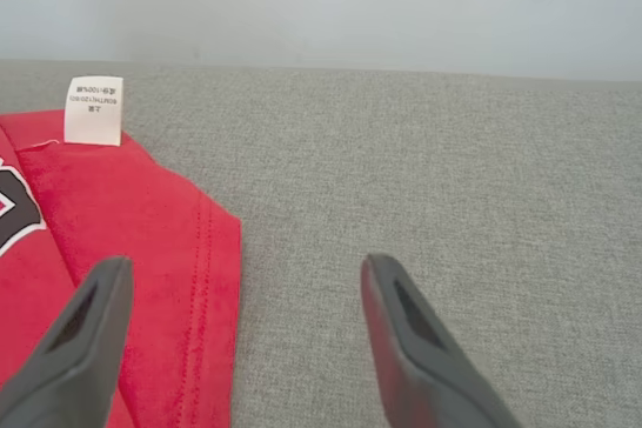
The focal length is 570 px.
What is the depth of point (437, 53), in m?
0.483
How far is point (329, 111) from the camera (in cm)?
32.4
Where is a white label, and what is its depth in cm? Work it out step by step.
Location: (95, 109)
Opposite edges: (91, 144), (94, 77)
Size in the image = sqrt((94 - 91)^2 + (144 - 77)^2) = 67 px
Actual size: about 2.9 cm
Distance = focal length * actual size / size in the image = 570 * 2.9 / 67 = 24.7 cm
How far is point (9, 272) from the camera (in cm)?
20.8
